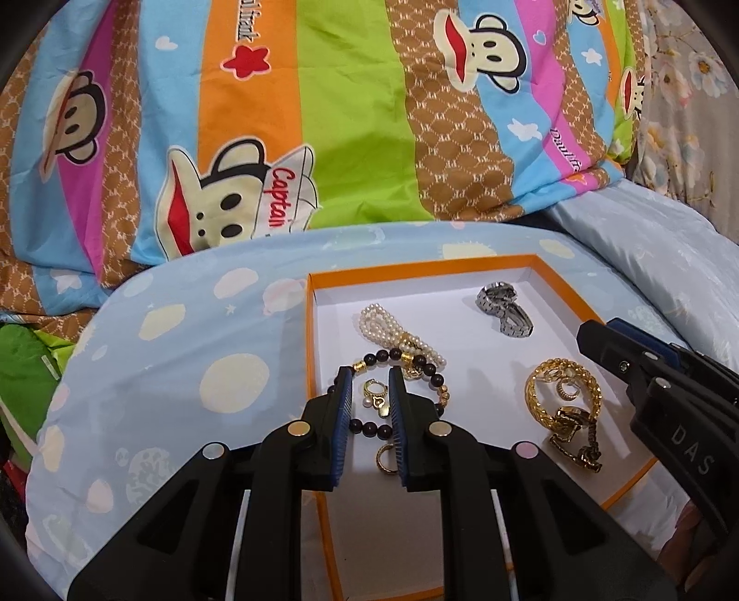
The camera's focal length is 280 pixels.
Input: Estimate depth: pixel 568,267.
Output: 267 millimetres
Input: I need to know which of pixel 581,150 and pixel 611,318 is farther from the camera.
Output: pixel 581,150
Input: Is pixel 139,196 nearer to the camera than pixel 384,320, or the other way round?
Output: pixel 384,320
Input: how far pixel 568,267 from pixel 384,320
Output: 235 millimetres
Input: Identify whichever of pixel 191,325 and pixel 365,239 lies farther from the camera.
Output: pixel 365,239
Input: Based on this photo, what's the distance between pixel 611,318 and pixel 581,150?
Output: 416 millimetres
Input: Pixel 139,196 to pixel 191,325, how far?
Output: 249 millimetres
